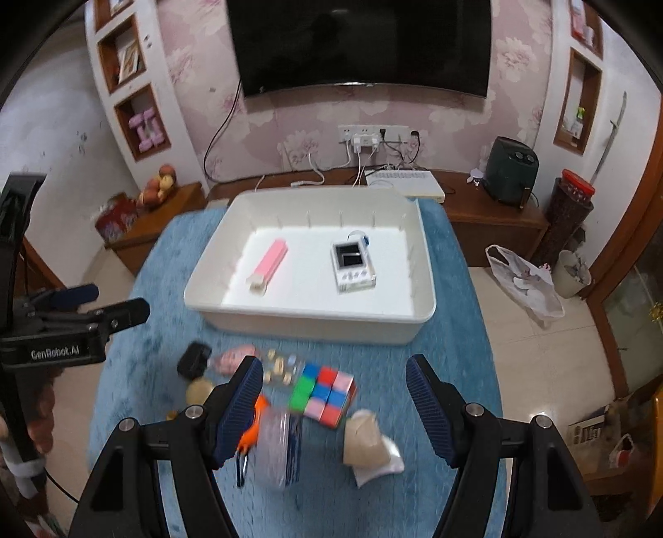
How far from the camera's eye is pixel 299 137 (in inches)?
41.35

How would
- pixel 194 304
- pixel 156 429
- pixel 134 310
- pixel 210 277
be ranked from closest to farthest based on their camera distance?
pixel 156 429 → pixel 134 310 → pixel 194 304 → pixel 210 277

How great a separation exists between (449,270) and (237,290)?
347 millimetres

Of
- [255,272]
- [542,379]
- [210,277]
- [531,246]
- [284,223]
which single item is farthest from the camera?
[531,246]

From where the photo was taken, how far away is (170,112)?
0.779 m

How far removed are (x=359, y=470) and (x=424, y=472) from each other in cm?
7.8

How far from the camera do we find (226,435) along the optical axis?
66 mm

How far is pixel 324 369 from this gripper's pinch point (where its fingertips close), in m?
0.139

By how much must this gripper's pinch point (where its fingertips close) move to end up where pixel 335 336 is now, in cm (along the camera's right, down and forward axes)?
(-0.1, 1.8, 18.3)

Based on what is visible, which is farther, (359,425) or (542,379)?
(542,379)

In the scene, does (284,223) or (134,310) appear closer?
(134,310)

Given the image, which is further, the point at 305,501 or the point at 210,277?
the point at 210,277

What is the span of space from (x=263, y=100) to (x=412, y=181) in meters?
0.775

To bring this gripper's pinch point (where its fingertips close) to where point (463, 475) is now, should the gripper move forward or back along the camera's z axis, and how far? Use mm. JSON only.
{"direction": "back", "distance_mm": 84}

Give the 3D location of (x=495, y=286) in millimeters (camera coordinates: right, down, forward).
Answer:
(836, -30, 1146)

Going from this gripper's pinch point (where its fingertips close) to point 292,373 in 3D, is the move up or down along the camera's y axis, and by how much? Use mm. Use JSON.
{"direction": "down", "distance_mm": 58}

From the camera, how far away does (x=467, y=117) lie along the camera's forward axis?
88.9 centimetres

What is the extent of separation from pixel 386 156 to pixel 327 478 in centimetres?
127.9

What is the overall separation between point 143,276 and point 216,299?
0.253 metres

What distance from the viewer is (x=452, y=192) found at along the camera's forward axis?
1.023 m

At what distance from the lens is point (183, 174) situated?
41.70 inches

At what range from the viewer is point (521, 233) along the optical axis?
0.961 metres

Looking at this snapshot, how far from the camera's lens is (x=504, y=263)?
1.094m

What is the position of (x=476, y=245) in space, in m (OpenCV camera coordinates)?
(0.665, -0.223, 1.063)

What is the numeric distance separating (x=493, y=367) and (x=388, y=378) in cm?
15.0

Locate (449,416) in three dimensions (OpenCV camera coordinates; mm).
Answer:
(36, 39, 68)

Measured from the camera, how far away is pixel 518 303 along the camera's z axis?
42.18 inches
